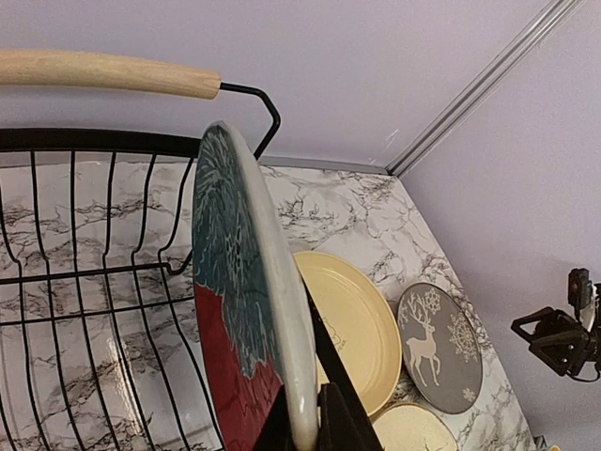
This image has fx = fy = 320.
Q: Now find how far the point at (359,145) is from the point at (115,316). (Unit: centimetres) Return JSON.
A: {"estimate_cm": 50.7}
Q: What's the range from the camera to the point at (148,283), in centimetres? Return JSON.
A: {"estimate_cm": 27.6}
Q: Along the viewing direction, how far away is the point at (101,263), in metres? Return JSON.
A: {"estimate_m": 0.258}
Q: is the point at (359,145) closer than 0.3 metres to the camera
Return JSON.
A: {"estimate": false}
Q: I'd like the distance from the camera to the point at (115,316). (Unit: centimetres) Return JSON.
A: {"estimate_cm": 24.1}
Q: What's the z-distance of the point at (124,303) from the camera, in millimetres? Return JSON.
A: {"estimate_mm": 251}
